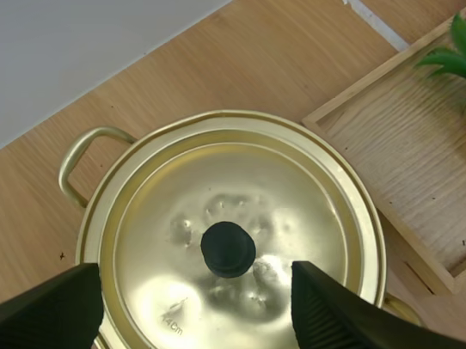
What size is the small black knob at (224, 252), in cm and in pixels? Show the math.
Real size ≈ 2.5 cm
Edge pixels: (209, 268), (245, 231)
Size in pixels = √((245 − 209)² + (268 − 231)²) = 52 px
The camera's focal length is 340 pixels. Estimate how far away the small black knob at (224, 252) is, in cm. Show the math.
Depth = focal length × real size ÷ size in pixels = 340 × 2.5 ÷ 52 = 16.3 cm
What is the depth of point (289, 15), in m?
0.32
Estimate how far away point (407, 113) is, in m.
0.27
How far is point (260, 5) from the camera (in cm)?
31.9
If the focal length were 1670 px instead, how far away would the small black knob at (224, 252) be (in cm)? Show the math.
Depth = focal length × real size ÷ size in pixels = 1670 × 2.5 ÷ 52 = 80.3 cm
